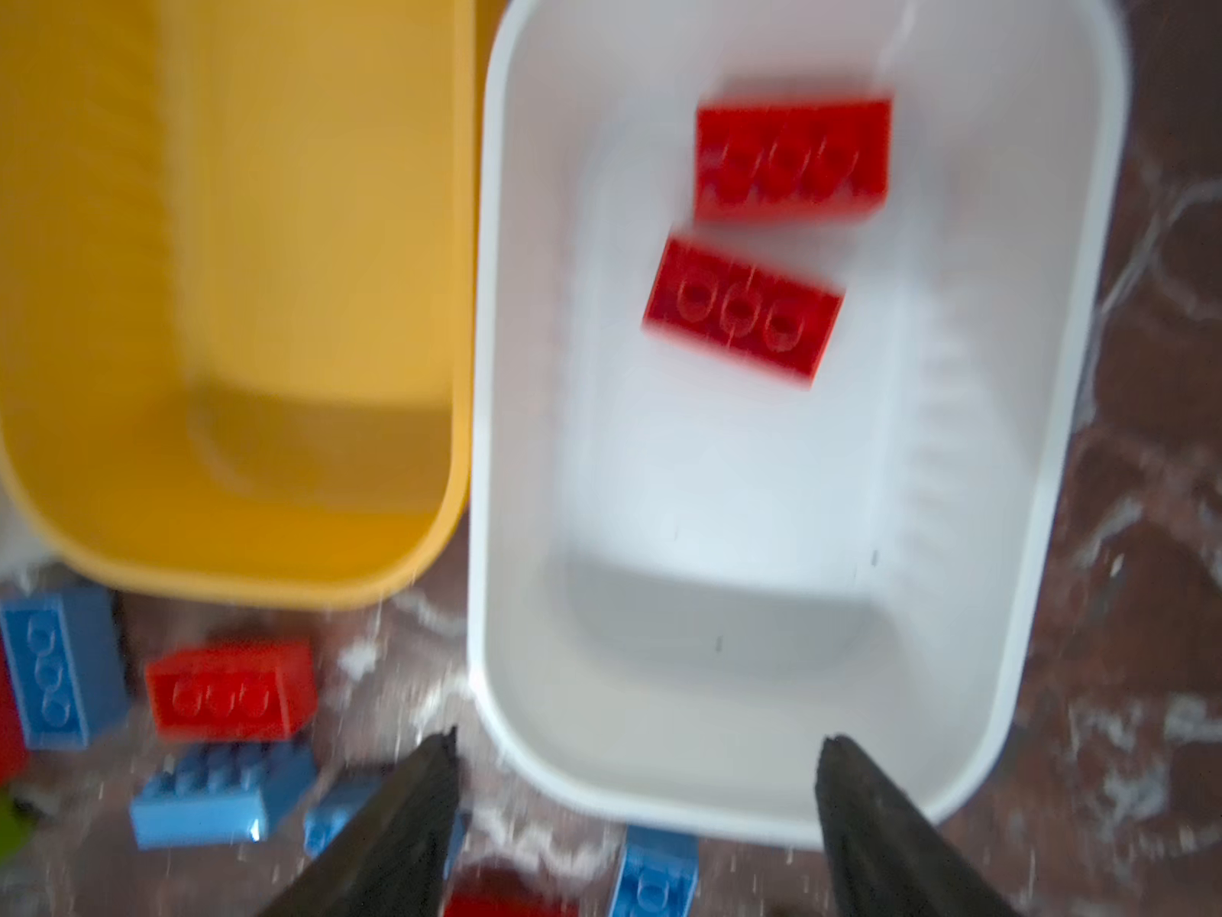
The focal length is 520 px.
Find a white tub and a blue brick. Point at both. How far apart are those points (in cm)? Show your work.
White tub: at (759, 555), depth ~ 21.3 cm
Blue brick: at (66, 670), depth ~ 23.4 cm
Offset across the image ~ 31.4 cm
Depth offset = 23.4 - 21.3 = 2.1 cm
Total distance = sqrt(offset across the image**2 + depth offset**2) = sqrt(31.4**2 + 2.1**2) = 31.5 cm
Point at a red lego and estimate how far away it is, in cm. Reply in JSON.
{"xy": [230, 692], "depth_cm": 22.6}
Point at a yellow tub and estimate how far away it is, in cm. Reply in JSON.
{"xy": [214, 163], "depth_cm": 21.2}
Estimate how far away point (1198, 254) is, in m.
0.187
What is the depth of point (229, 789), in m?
0.226
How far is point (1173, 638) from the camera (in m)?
0.206
